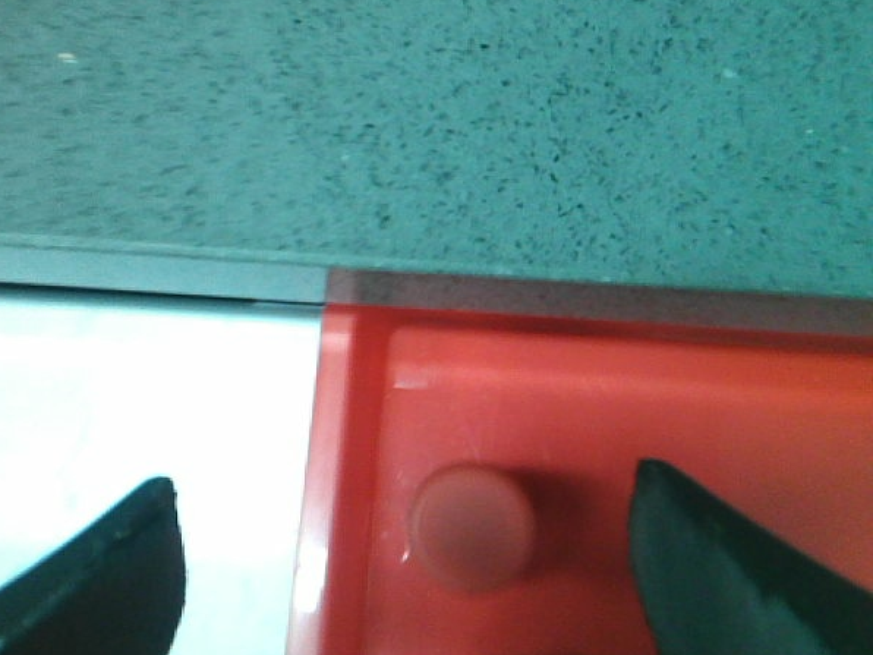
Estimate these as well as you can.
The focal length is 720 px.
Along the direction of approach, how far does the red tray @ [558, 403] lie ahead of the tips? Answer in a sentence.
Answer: The gripper's remaining advance to be level with the red tray @ [558, 403] is 0.160 metres.
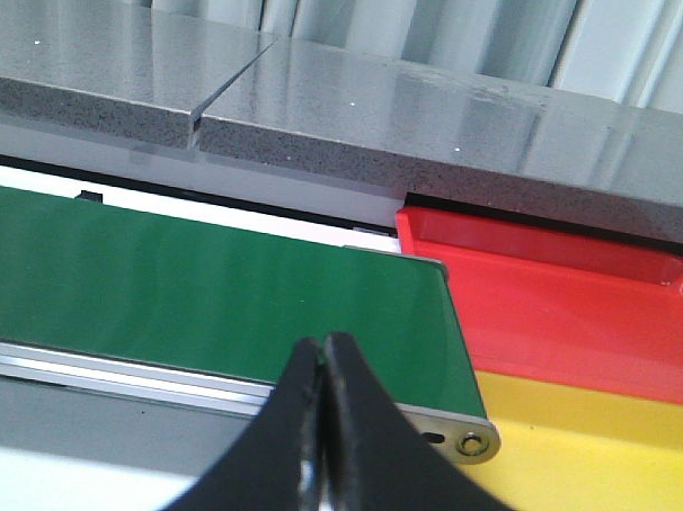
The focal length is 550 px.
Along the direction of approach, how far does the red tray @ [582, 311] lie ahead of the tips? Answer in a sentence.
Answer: The gripper's remaining advance to be level with the red tray @ [582, 311] is 0.336 metres.
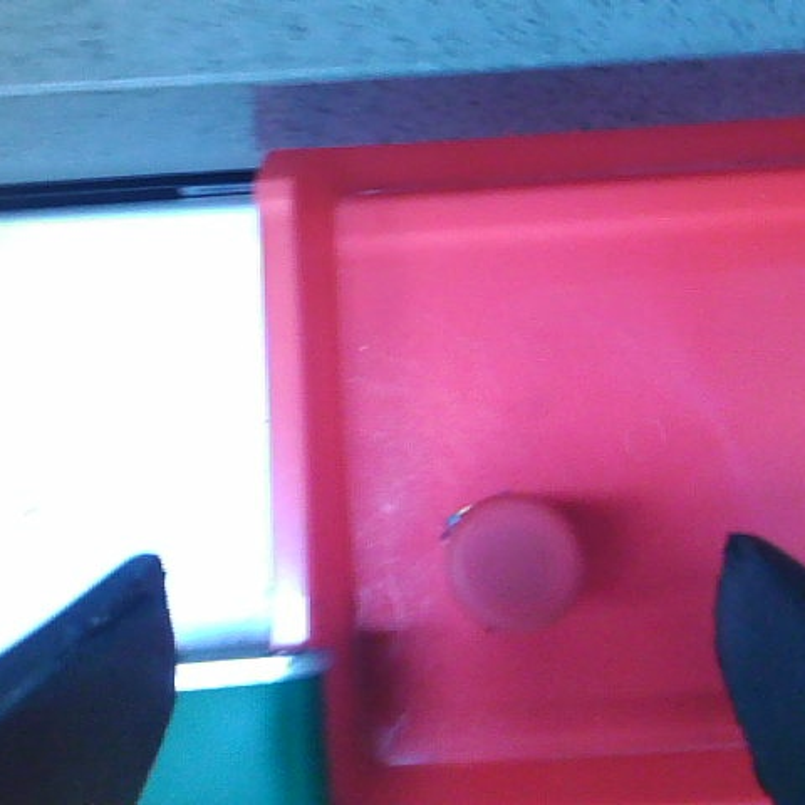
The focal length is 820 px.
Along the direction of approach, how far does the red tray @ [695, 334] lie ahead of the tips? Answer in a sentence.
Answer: The gripper's remaining advance to be level with the red tray @ [695, 334] is 0.191 metres.
